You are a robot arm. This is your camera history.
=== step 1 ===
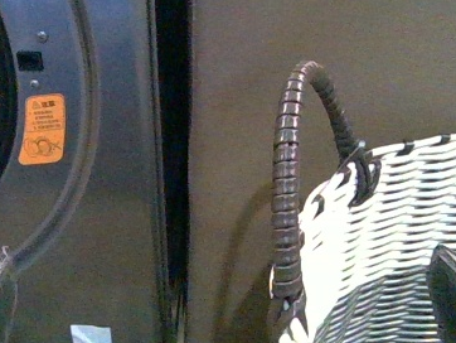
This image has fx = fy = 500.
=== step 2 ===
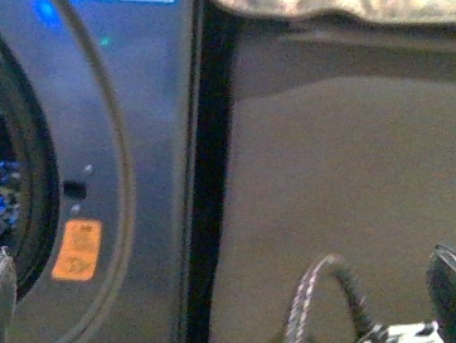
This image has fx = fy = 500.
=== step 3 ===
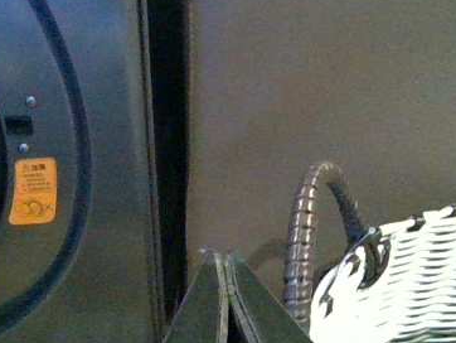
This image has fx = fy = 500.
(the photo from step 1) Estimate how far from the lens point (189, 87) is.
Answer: 0.405 m.
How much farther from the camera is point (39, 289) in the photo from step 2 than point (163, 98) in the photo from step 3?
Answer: 0.093 m.
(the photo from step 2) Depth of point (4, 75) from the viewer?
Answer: 0.362 m.
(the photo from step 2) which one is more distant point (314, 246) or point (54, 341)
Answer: Point (54, 341).
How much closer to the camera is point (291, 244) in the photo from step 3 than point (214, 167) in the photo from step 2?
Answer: 0.208 m.
